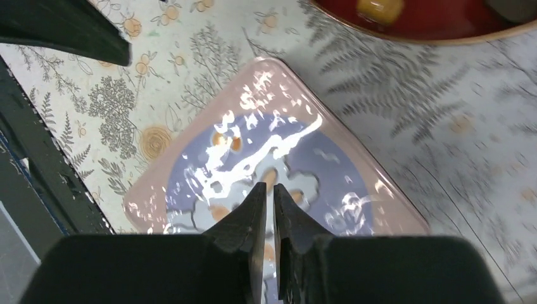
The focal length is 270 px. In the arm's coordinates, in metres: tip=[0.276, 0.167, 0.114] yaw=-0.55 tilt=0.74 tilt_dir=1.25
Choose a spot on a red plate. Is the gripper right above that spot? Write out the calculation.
Red plate: at (435, 21)
Spot straight below the gripper: (284, 169)
Error right in the picture ≈ 0.107 m
Error up in the picture ≈ 0.107 m
Picture right, in the arm's axes = (cos(yaw), sin(yaw)) = (cos(-0.55), sin(-0.55)) = (0.853, -0.523)
Picture up, in the arm's axes = (-sin(yaw), cos(yaw)) = (0.523, 0.853)
Move = error right × picture right + error up × picture up = 0.107 × (0.853, -0.523) + 0.107 × (0.523, 0.853) = (0.147, 0.035) m
Goal = tip + move = (0.276, 0.167) + (0.147, 0.035) = (0.423, 0.202) m
Distance to move = √(0.147² + 0.035²) = 0.151 m
Lined up (within 0.02 m)? 0.151 ≥ 0.02, so no
